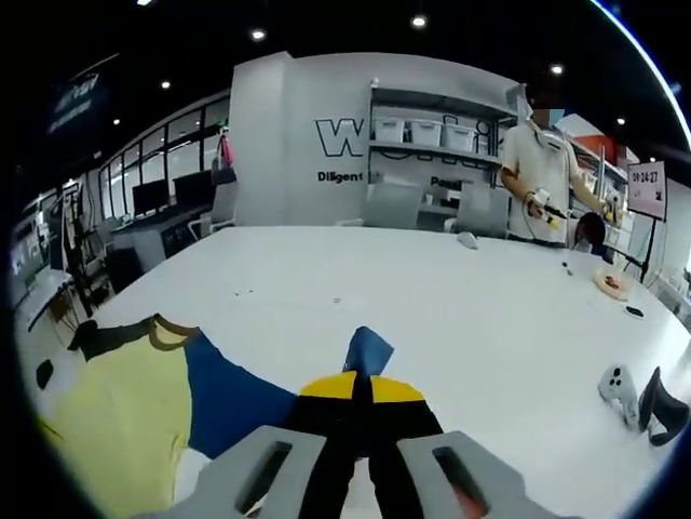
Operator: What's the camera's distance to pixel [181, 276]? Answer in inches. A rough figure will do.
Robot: 21 inches.
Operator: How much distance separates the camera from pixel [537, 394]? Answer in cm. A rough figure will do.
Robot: 22 centimetres or so.
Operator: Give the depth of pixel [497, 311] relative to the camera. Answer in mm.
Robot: About 416 millimetres from the camera.
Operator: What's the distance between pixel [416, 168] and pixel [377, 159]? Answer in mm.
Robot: They're about 451 millimetres apart.
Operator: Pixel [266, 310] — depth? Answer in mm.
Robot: Roughly 413 millimetres from the viewpoint.
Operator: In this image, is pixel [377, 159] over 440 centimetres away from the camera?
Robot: No.
